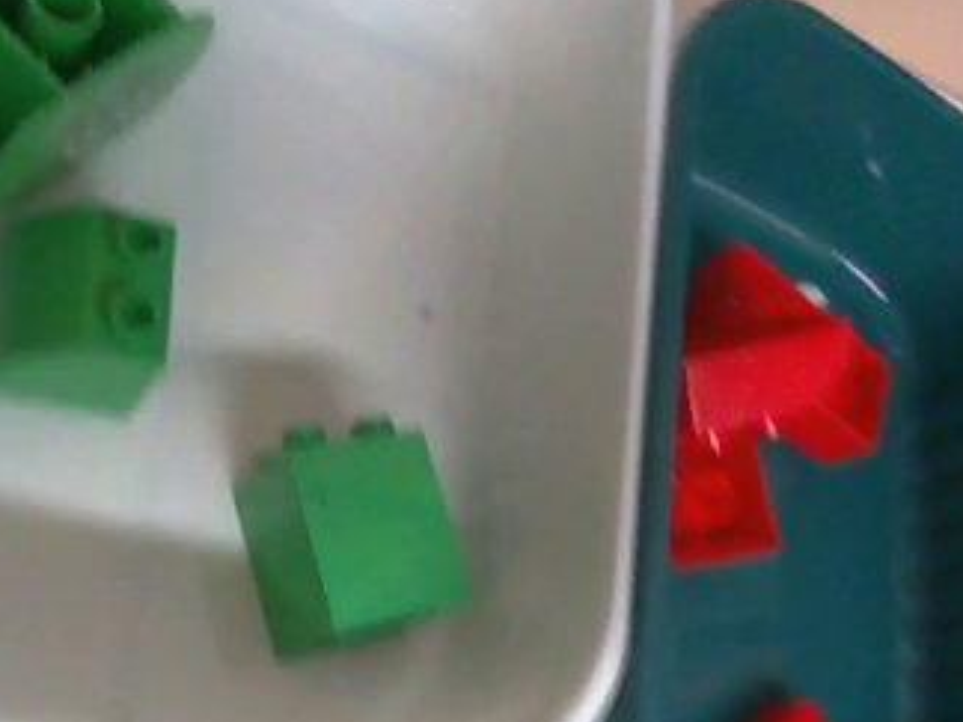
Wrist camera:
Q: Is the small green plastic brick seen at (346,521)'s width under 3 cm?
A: nope
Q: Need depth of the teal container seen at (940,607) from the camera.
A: 35.9 cm
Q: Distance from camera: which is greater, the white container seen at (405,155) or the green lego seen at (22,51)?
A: the white container
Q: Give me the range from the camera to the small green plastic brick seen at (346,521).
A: 23.2 cm
